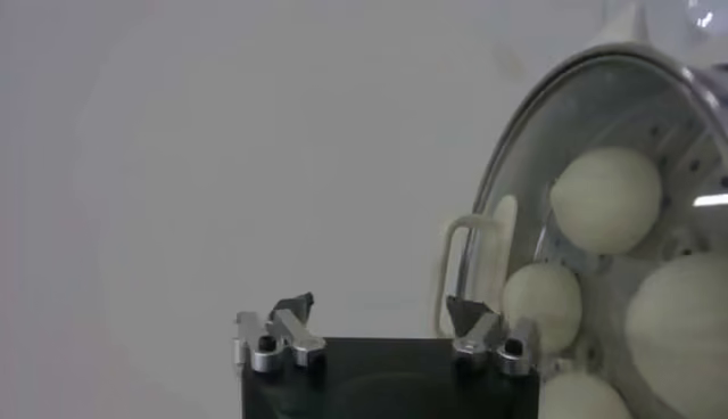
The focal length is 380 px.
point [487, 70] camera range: 58.3 cm
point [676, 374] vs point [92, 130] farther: point [92, 130]
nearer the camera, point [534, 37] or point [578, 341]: point [578, 341]
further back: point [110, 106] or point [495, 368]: point [110, 106]
